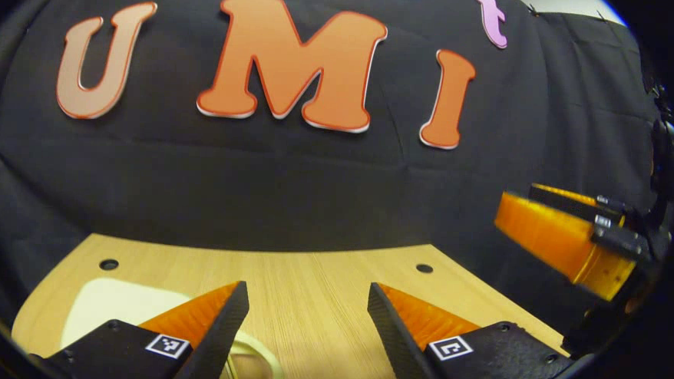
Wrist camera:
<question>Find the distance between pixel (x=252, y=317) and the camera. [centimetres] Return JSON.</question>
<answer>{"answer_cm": 40.6}</answer>
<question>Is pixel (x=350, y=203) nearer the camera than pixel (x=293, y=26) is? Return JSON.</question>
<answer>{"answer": false}</answer>
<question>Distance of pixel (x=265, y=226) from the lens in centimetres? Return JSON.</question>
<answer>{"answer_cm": 59.2}</answer>
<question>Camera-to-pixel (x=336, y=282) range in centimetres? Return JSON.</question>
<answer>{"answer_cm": 56.7}</answer>
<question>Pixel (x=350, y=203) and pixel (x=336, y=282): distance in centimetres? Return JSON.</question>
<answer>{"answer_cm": 23.4}</answer>
